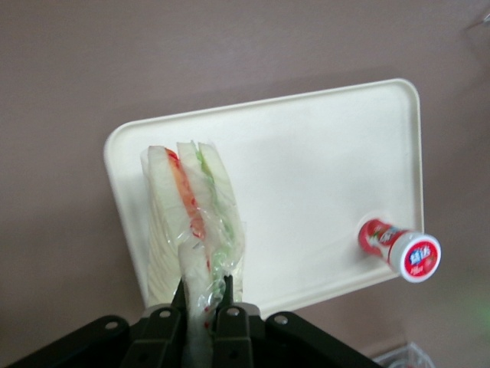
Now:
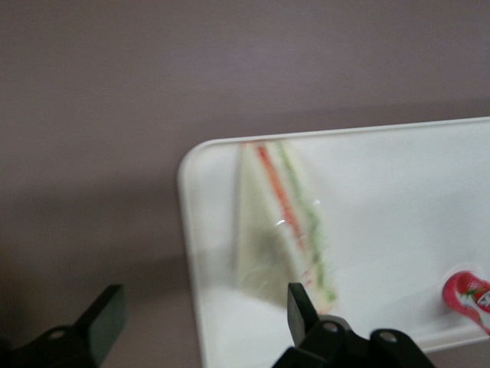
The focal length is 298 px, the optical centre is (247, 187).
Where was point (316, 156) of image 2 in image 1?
[225, 129]
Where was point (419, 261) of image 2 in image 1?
[333, 213]
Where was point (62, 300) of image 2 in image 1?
[11, 278]
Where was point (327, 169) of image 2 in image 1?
[236, 139]
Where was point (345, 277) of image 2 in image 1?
[269, 233]
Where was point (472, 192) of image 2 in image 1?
[369, 148]
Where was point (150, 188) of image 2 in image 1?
[80, 170]
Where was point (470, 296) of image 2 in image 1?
[376, 236]
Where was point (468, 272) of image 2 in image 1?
[377, 218]
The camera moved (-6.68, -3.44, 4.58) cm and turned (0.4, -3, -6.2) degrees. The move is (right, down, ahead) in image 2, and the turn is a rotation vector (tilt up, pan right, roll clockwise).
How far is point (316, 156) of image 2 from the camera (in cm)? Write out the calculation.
In image 1: (225, 129)
Lens distortion: small
Without the rotation = (225, 129) rotated by (-0.4, 3, 6.2) degrees = (247, 130)
Parallax in x = 247 - 316 = -69 px
Pixels from centre = 247 - 247 = 0 px
Depth = (focal length · move right - pixels from centre · move ahead) / parallax = (298 · (-6.68) - 0 · 4.58) / (-69) = (-1990.64 - 0) / (-69) = -1990.64 / (-69) = 28.8 cm
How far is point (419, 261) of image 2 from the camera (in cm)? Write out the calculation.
In image 1: (333, 213)
Lens distortion: small
Without the rotation = (333, 213) rotated by (-0.4, 3, 6.2) degrees = (347, 226)
Parallax in x = 347 - 419 = -72 px
Pixels from centre = 347 - 247 = 100 px
Depth = (focal length · move right - pixels from centre · move ahead) / parallax = (298 · (-6.68) - 100 · 4.58) / (-72) = (-1990.64 - 458) / (-72) = -2448.64 / (-72) = 34.0 cm
